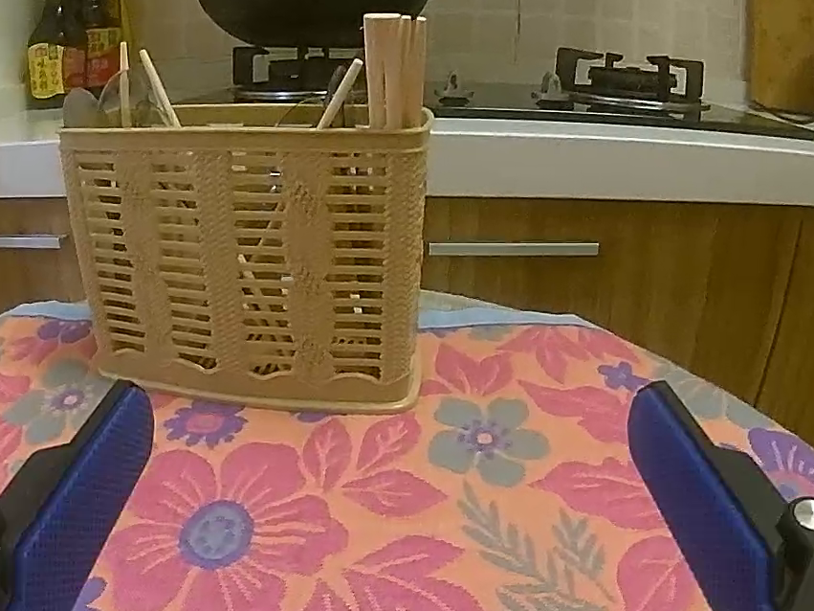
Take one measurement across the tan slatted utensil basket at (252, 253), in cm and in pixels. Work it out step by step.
True size ≈ 16.3 cm
Opposite edges: (234, 401), (246, 105)
Apparent size = √((246 − 234)² + (401 − 105)²) = 296 px
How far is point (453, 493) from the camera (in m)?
0.24
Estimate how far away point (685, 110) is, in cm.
66.1
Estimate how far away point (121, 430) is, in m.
0.10
